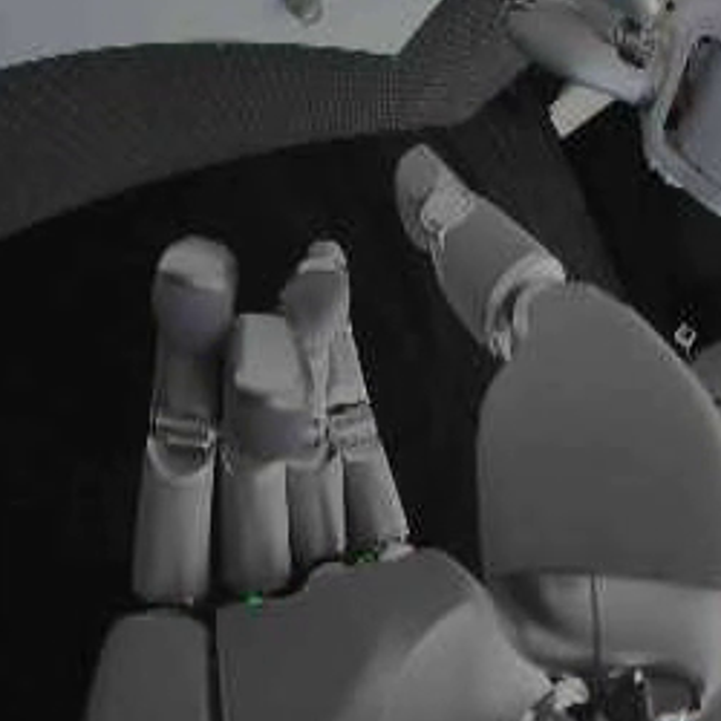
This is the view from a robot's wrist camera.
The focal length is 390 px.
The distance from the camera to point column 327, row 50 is 0.28 meters.
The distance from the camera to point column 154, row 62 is 0.18 meters.
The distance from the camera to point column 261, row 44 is 0.23 meters.
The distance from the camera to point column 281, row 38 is 0.23 meters.
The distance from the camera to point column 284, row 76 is 0.28 meters.
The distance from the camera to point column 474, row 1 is 0.32 meters.
